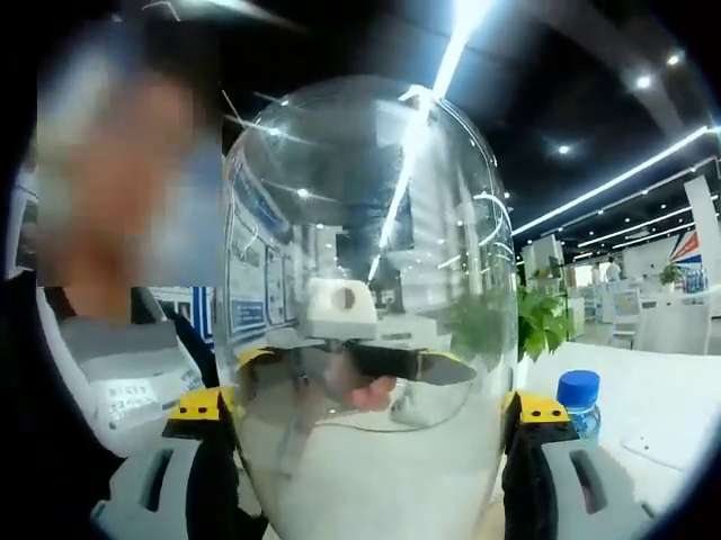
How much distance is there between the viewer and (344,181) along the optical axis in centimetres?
7.9

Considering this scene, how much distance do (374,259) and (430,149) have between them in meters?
0.05

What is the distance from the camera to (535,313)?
46.5cm

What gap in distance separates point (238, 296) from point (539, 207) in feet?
15.30

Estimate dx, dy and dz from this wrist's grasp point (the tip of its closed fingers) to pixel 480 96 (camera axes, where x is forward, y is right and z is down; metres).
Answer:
(1.529, 1.072, -1.834)

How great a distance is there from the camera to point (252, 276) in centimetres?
7.8

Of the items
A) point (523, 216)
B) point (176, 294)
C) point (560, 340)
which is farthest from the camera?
point (523, 216)

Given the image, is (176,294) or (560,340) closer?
(560,340)

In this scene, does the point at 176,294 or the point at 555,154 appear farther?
the point at 555,154

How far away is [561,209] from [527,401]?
16.108 feet

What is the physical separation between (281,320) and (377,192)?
0.05 meters

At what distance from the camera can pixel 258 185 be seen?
81 millimetres

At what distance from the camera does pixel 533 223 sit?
3.93 meters

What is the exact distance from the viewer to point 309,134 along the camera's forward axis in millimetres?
81

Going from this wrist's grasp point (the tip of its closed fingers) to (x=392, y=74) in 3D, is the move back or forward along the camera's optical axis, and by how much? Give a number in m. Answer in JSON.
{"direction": "forward", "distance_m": 1.368}

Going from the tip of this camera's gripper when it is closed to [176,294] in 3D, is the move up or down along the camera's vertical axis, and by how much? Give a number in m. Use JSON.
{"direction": "down", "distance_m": 0.067}

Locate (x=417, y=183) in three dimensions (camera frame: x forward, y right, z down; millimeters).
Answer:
(81, 17, -34)

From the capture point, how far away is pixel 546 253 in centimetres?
355.0

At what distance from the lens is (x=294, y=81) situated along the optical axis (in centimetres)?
159.3

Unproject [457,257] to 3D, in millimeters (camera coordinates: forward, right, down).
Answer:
(81, 31, -7)

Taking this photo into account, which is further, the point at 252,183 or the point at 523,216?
the point at 523,216

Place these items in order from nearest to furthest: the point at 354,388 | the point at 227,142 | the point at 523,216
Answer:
the point at 354,388 < the point at 227,142 < the point at 523,216

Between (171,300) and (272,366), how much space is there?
178.9cm

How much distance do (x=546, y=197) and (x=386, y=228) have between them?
4373mm

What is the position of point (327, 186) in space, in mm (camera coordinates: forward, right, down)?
(79, -15, -32)

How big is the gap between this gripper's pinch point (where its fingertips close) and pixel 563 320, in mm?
596

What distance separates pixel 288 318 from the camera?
2.84 inches
